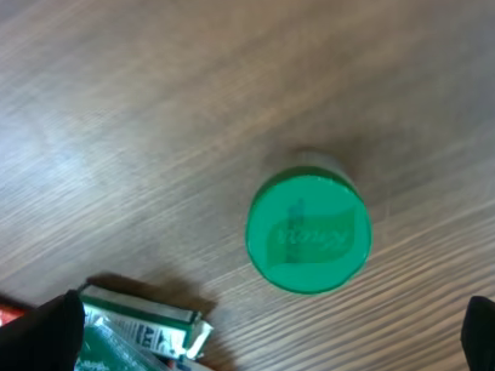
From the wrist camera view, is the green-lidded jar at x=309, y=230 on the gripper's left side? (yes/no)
no
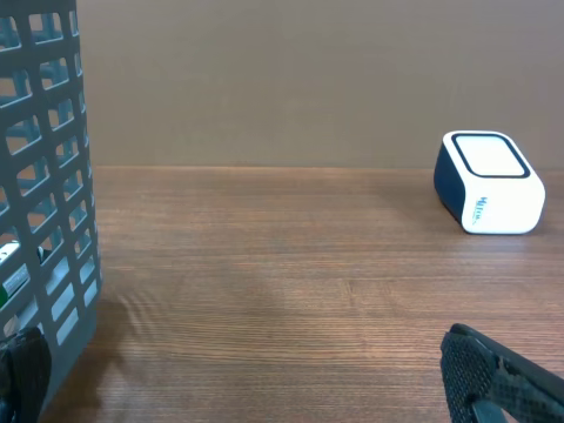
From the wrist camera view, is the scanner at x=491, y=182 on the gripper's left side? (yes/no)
no
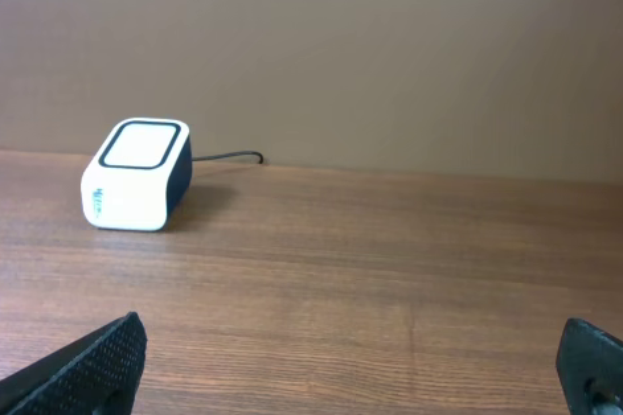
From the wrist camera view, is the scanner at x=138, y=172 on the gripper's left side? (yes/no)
yes
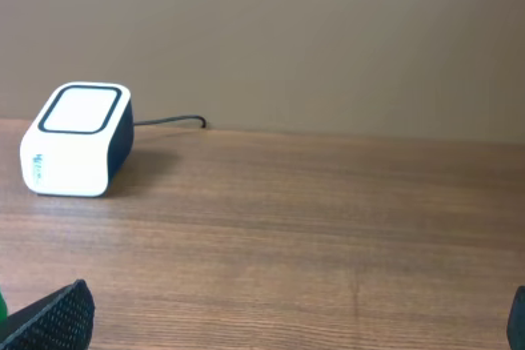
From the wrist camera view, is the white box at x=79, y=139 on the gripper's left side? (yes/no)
yes
